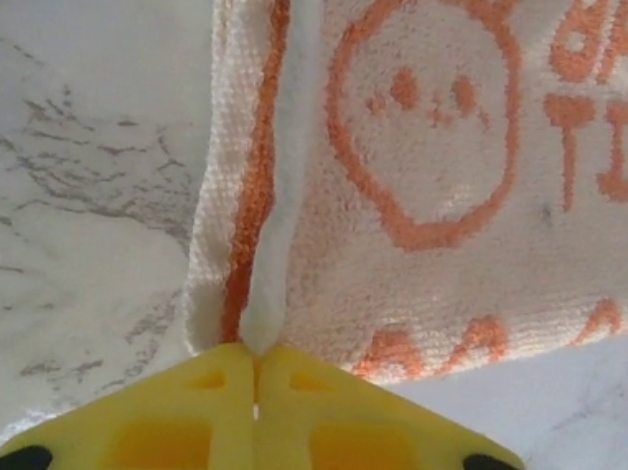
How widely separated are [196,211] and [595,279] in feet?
0.319

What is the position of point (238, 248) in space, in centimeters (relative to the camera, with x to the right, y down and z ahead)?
(-1.2, 0.2, 10.3)

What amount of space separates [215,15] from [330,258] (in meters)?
0.045

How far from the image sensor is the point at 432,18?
11.6cm

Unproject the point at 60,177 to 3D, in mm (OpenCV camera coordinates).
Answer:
(-38, -9, 93)

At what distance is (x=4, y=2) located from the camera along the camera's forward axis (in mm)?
83

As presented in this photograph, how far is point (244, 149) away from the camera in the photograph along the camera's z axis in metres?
0.100

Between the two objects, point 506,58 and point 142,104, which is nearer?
point 142,104

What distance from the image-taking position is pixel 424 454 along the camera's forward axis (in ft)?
0.224

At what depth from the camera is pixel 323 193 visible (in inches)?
4.28

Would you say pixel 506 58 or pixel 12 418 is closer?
pixel 12 418

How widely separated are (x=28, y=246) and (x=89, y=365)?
0.023m

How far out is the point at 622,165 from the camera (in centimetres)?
15.5

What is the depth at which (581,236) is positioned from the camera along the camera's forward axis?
0.150 m

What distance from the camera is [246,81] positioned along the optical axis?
0.322 ft

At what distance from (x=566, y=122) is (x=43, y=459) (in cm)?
12.3

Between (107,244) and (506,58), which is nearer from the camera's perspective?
(107,244)
